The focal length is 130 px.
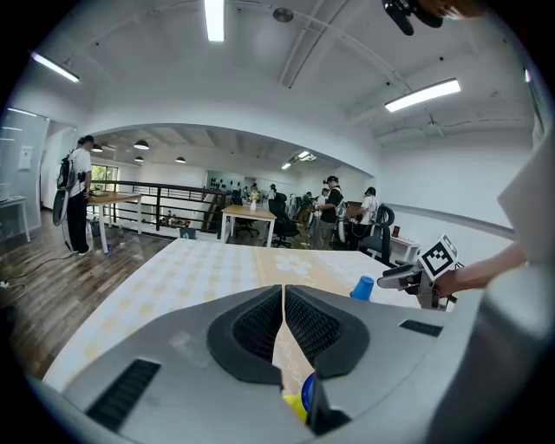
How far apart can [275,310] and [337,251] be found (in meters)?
0.845

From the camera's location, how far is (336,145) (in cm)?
237.6

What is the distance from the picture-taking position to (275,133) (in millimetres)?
2066

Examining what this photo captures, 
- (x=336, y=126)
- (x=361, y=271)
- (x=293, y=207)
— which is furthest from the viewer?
(x=293, y=207)

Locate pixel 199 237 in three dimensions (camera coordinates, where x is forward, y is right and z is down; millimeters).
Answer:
(2063, -1401, 260)

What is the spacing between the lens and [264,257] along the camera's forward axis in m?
0.581

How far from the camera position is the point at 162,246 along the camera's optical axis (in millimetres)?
1630

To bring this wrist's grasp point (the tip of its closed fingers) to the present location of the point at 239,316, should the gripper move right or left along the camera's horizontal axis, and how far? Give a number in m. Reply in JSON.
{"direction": "left", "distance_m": 0.029}

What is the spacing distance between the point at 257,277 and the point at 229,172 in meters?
4.562

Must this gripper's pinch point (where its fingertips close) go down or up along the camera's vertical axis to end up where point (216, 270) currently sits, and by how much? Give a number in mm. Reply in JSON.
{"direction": "down", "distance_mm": 112}

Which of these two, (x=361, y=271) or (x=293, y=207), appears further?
(x=293, y=207)

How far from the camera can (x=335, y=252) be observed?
795mm

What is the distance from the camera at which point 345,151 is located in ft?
8.048

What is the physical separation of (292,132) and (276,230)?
6.074ft

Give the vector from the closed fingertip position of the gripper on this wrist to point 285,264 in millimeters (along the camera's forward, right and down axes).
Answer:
(447, 15, 130)

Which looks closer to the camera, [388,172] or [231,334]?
[231,334]

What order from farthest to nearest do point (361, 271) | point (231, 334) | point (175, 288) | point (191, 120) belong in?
point (191, 120)
point (361, 271)
point (175, 288)
point (231, 334)

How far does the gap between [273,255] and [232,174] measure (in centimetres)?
432.4

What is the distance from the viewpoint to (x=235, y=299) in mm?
75

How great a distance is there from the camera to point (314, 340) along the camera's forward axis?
0.208ft

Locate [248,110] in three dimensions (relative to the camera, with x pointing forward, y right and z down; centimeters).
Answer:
(185.1, -56.0, -196.4)

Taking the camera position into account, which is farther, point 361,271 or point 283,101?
point 283,101

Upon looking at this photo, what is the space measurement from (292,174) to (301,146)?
2408 mm

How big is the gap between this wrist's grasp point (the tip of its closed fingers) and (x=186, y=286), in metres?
0.350

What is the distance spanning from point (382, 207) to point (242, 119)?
2442 mm

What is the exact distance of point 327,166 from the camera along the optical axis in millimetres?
4554

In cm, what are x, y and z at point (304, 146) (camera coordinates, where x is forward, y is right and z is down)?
(224.3, 45.8, -141.9)
